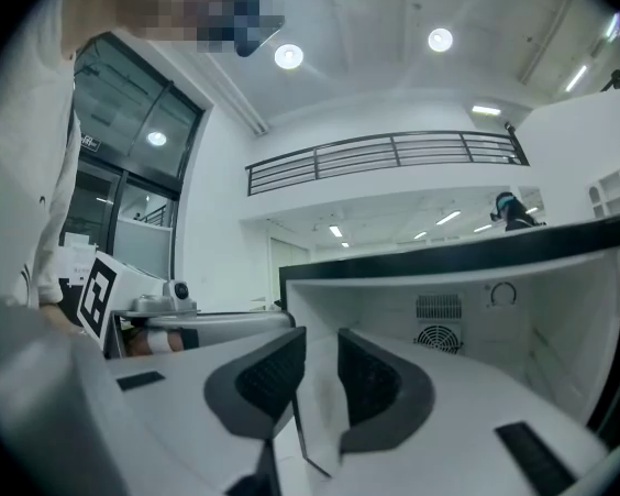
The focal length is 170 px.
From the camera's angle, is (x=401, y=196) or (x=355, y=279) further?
(x=401, y=196)

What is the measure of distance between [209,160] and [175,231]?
138.7 cm

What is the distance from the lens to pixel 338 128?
9.972 ft

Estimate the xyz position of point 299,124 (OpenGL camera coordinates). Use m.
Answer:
(-0.293, 2.928, -3.379)

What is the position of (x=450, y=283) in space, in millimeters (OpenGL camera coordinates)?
(107, -28, -100)

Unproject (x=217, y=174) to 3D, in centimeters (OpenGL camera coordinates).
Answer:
(-173.6, 134.8, -270.9)

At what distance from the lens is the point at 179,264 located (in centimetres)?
206.2

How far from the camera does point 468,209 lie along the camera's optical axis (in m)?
3.323

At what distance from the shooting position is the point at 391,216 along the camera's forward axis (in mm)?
3892

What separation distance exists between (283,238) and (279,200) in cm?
217.7

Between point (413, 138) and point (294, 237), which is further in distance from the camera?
point (294, 237)

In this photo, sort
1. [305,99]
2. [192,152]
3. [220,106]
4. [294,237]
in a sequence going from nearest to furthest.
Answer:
[192,152] → [220,106] → [305,99] → [294,237]

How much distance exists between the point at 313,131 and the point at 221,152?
200.5 centimetres

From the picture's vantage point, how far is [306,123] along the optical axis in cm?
332.3

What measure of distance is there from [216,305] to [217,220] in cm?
144.8

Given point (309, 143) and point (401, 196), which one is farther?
point (309, 143)

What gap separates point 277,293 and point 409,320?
4.587m

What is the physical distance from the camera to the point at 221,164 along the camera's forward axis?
279.7cm

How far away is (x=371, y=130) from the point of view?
2804 mm

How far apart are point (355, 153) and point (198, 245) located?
3.204 meters

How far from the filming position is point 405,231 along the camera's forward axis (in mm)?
5268

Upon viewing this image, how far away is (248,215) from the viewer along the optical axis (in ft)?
10.399

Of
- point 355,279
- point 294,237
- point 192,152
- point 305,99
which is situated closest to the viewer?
point 355,279
